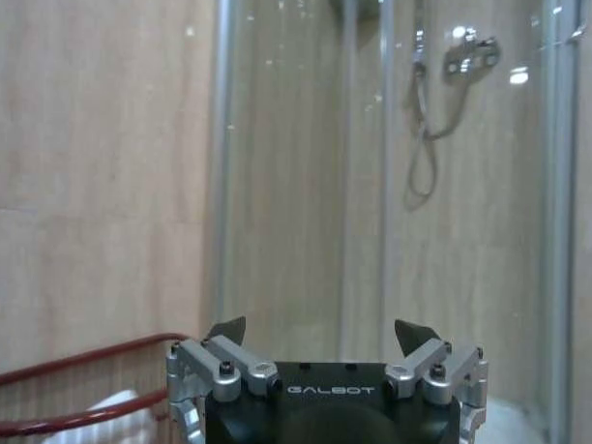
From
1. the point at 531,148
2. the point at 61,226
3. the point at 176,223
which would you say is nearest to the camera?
the point at 61,226

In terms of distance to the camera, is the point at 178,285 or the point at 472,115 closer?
the point at 178,285

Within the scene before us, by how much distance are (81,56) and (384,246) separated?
60.6cm

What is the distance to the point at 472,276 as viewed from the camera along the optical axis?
3.766 ft

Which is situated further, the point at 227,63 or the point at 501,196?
the point at 501,196

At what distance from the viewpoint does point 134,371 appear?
634 millimetres

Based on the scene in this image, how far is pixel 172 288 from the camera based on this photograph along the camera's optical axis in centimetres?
71.2

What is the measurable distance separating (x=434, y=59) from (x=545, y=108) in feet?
1.357

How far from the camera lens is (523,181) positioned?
1.091 m

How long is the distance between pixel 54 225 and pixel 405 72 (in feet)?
4.157

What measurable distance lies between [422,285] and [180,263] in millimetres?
924

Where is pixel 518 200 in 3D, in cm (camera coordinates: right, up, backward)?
(78.7, 5.7, -109.5)

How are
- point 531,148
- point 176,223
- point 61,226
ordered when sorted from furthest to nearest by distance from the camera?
point 531,148 → point 176,223 → point 61,226

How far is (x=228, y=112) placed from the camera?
31.27 inches

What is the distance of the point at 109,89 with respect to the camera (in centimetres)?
59.6

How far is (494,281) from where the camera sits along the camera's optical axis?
1.110 meters

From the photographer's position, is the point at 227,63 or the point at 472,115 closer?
the point at 227,63

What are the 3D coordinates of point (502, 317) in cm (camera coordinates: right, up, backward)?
(72.7, -25.3, -108.7)

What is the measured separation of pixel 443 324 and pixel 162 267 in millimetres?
1005

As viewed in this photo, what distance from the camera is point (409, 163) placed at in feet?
4.244

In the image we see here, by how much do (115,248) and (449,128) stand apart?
1.176 meters

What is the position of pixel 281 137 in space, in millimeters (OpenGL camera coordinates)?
(-32, 143, -722)

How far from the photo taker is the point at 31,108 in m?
0.502
